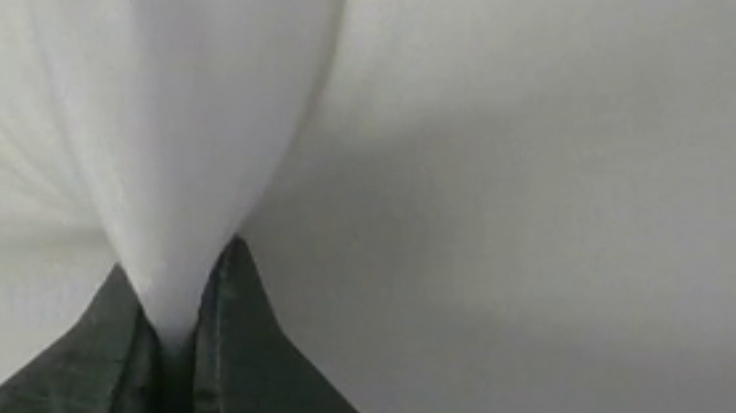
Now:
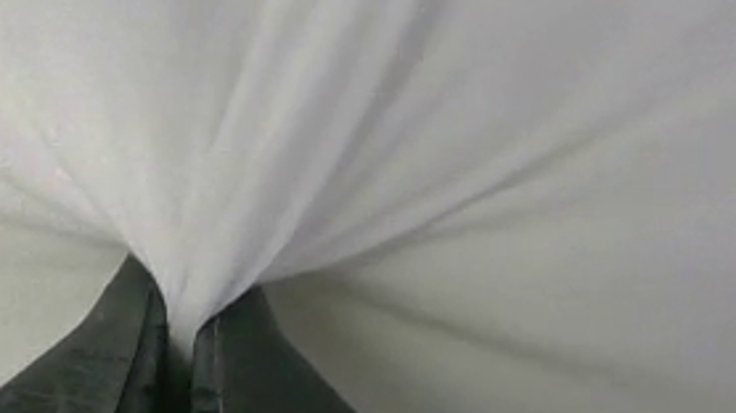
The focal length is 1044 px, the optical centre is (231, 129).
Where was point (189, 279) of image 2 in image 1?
moved
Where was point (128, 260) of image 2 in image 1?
moved
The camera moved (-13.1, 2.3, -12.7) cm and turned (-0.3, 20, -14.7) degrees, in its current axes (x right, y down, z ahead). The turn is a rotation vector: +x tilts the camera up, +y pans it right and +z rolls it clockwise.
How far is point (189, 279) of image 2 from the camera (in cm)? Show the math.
Same point in image 1: it moved, so can't triangulate
Estimated depth ≈ 12.1 cm
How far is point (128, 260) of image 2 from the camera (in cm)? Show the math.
Same point in image 1: it moved, so can't triangulate
Estimated depth ≈ 13.1 cm
